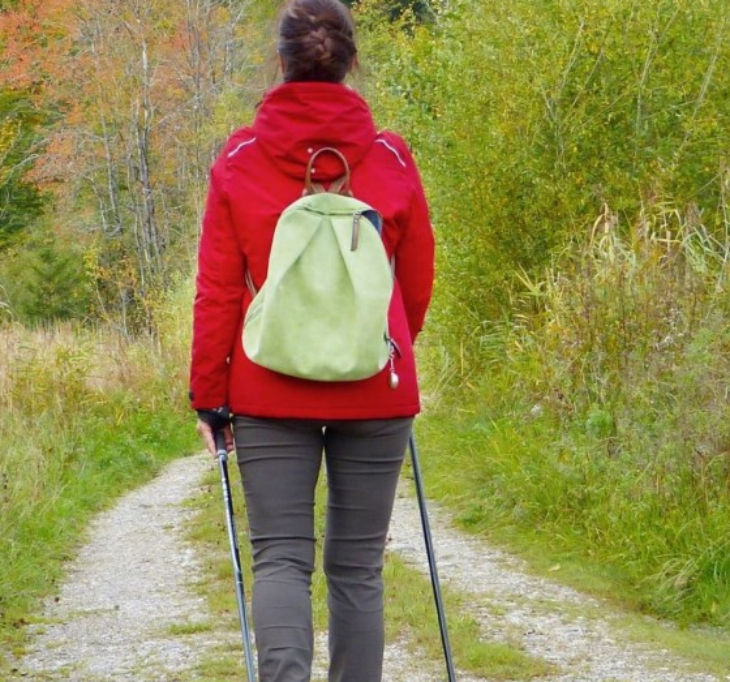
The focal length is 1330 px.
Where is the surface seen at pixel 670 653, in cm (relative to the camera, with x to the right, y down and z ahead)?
(121, 123, 535)

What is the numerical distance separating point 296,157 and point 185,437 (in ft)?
37.9

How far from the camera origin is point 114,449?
12.7 metres

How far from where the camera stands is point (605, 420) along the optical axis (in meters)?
7.95

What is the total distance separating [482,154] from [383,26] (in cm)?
941

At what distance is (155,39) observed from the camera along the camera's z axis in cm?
2936

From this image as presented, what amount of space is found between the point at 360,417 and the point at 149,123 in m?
25.0

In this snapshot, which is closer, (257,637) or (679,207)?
(257,637)

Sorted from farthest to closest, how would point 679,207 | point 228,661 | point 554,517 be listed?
point 679,207 → point 554,517 → point 228,661

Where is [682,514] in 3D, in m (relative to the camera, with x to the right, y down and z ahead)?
(1.56, 0.85, 6.65)

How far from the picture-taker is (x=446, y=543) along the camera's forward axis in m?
8.08

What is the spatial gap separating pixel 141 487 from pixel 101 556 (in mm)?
3572

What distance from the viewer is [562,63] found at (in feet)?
37.9

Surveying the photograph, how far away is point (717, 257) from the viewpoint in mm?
8522

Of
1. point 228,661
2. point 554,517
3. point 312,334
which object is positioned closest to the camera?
point 312,334

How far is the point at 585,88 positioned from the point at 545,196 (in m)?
1.01

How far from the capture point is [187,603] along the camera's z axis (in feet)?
21.6

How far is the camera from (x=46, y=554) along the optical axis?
24.6 ft

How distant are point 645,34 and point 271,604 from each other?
30.3 ft

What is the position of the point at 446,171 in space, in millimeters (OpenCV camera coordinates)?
(782, -1627, 12709)

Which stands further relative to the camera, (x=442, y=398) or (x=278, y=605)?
(x=442, y=398)

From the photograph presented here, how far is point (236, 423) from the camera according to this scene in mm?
3451

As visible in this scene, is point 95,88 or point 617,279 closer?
point 617,279
